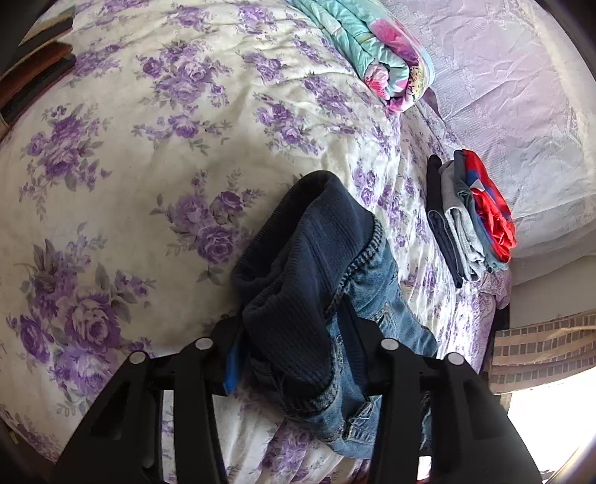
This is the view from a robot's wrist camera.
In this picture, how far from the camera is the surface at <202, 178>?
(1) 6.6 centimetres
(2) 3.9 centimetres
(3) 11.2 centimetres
3
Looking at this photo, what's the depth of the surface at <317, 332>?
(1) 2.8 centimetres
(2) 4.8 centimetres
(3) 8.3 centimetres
3
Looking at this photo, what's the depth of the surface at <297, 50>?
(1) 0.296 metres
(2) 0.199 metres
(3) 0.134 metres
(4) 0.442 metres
2
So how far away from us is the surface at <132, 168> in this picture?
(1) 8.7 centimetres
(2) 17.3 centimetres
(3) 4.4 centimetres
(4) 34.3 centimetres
1
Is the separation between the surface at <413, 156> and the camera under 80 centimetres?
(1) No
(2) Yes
2
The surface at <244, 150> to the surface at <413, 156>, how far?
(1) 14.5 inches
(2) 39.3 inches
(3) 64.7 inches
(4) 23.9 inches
1
